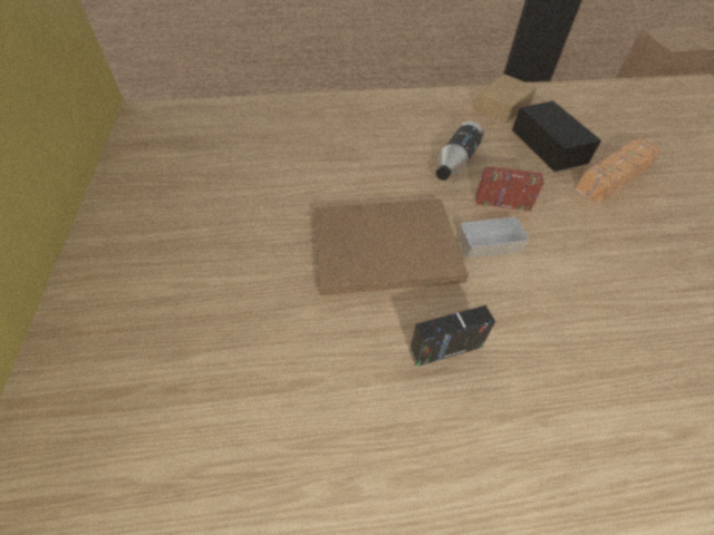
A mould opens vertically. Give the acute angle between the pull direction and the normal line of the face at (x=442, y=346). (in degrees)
90
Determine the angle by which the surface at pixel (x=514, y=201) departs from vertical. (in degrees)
0
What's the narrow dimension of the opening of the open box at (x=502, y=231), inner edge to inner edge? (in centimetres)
5.9
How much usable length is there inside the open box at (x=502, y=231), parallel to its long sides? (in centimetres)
11.0
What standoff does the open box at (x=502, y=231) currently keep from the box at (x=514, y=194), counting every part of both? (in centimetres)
5.8
